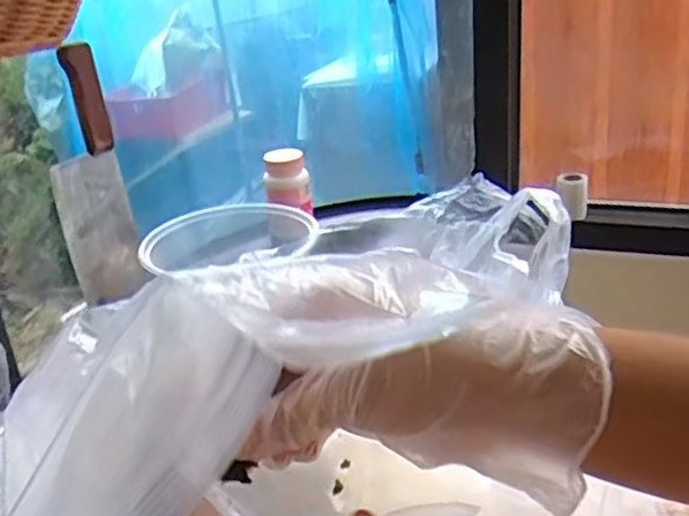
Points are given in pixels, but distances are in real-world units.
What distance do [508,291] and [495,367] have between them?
0.997 ft

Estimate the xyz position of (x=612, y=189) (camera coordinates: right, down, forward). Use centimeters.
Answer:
(57.6, -14.7, 156.9)

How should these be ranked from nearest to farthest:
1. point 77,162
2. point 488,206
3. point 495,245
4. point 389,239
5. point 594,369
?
point 594,369 → point 495,245 → point 389,239 → point 77,162 → point 488,206

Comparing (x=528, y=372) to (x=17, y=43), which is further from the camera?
(x=17, y=43)

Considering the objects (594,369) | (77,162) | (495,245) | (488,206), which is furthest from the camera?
(488,206)

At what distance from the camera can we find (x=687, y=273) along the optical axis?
90.4cm

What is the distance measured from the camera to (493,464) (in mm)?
278

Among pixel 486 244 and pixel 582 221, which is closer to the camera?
pixel 486 244

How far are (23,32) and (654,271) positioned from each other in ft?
2.464

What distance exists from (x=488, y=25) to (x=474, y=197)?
342mm

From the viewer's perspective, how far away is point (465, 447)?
27.8 cm

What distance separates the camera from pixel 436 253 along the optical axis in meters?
0.589

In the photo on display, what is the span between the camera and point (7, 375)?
0.579 metres

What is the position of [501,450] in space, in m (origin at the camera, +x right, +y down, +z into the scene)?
(0.059, 0.073, 0.277)

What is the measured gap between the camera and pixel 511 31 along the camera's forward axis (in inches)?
42.81

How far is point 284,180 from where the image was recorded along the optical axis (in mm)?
971

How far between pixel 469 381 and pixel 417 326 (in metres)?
0.028

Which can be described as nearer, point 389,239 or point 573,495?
point 573,495

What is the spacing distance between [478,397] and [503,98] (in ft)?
3.387

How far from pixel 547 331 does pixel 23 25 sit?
18.69 inches

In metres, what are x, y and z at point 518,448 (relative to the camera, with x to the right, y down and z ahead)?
(0.066, 0.072, 0.276)

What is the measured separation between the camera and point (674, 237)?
888 millimetres

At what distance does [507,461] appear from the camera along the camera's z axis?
0.277 metres
